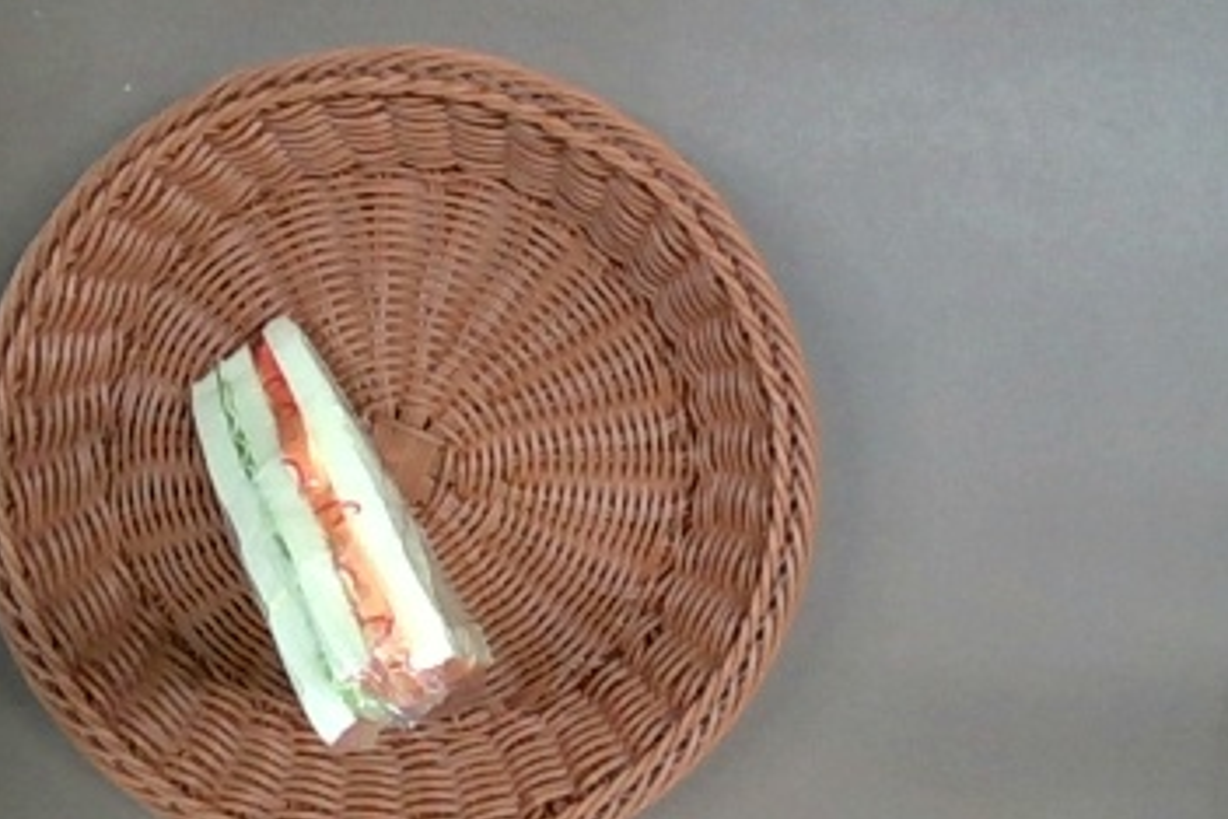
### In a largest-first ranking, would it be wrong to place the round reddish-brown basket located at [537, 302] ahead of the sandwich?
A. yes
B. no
B

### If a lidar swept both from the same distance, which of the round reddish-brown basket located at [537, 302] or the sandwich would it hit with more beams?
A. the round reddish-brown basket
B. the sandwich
A

